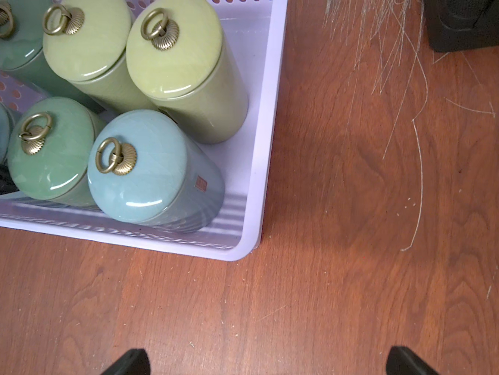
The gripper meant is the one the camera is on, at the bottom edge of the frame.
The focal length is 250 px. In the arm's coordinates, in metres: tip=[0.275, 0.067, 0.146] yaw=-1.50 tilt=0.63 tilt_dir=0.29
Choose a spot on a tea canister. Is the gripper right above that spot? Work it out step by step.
Tea canister: pixel (180, 58)
Spot straight below the gripper: (294, 304)
Offset right in the image ≈ -0.073 m
Offset up in the image ≈ 0.168 m
Image right, in the arm's axes = (cos(yaw), sin(yaw)) = (cos(-1.50), sin(-1.50)) = (0.071, -0.997)
Image up, in the arm's axes = (-sin(yaw), cos(yaw)) = (0.997, 0.071)
Move = offset right × image right + offset up × image up = -0.073 × (0.071, -0.997) + 0.168 × (0.997, 0.071) = (0.162, 0.085) m
New position = tip + move = (0.275, 0.067) + (0.162, 0.085) = (0.437, 0.152) m
Length of the move = √(0.162² + 0.085²) = 0.183 m
Lined up (within 0.02 m)? 0.183 ≥ 0.02, so no
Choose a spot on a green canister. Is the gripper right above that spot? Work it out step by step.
Green canister: pixel (55, 131)
Spot straight below the gripper: (294, 304)
Offset right in the image ≈ -0.173 m
Offset up in the image ≈ 0.125 m
Image right, in the arm's axes = (cos(yaw), sin(yaw)) = (cos(-1.50), sin(-1.50)) = (0.071, -0.997)
Image up, in the arm's axes = (-sin(yaw), cos(yaw)) = (0.997, 0.071)
Move = offset right × image right + offset up × image up = -0.173 × (0.071, -0.997) + 0.125 × (0.997, 0.071) = (0.112, 0.181) m
New position = tip + move = (0.275, 0.067) + (0.112, 0.181) = (0.387, 0.248) m
Length of the move = √(0.112² + 0.181²) = 0.213 m
Lined up (within 0.02 m)? 0.213 ≥ 0.02, so no
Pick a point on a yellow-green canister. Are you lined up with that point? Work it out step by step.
Yellow-green canister: pixel (85, 27)
Spot straight below the gripper: (294, 304)
Offset right in the image ≈ -0.153 m
Offset up in the image ≈ 0.201 m
Image right, in the arm's axes = (cos(yaw), sin(yaw)) = (cos(-1.50), sin(-1.50)) = (0.071, -0.997)
Image up, in the arm's axes = (-sin(yaw), cos(yaw)) = (0.997, 0.071)
Move = offset right × image right + offset up × image up = -0.153 × (0.071, -0.997) + 0.201 × (0.997, 0.071) = (0.190, 0.167) m
New position = tip + move = (0.275, 0.067) + (0.190, 0.167) = (0.465, 0.234) m
Length of the move = √(0.190² + 0.167²) = 0.253 m
Lined up (within 0.02 m)? 0.253 ≥ 0.02, so no
